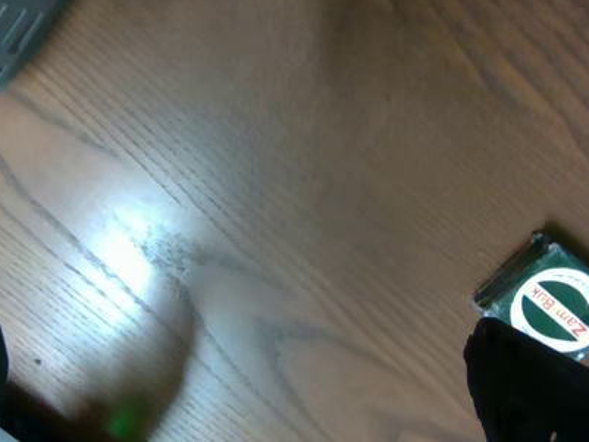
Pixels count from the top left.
the green pack seen at (545,294) distance to camera - 29.0 centimetres.
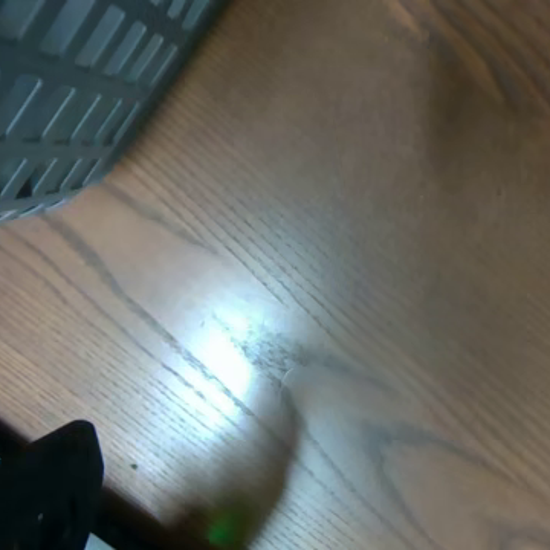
the grey slatted basket seen at (3,90) distance to camera - 16.6 centimetres.
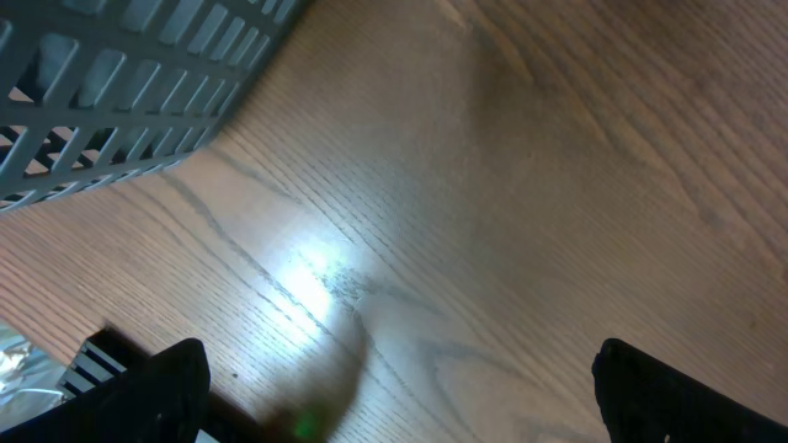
the grey slatted basket seen at (129,73) distance to camera - 16.6 centimetres.
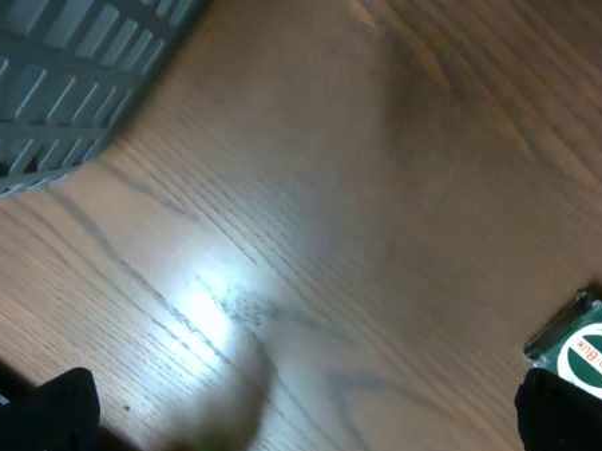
the green pack seen at (589,347) distance to camera - 29.0 centimetres.
